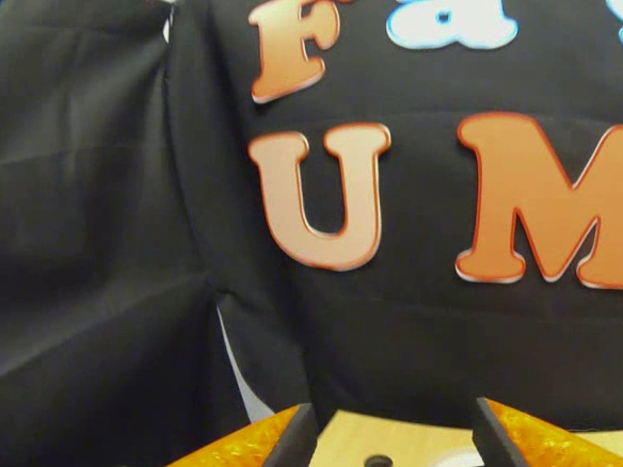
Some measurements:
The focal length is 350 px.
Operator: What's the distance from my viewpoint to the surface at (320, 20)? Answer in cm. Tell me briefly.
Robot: That's 61.4 cm.
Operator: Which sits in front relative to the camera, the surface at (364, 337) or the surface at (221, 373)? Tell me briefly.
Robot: The surface at (364, 337), I think.
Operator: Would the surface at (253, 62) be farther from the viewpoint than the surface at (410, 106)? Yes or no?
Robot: yes
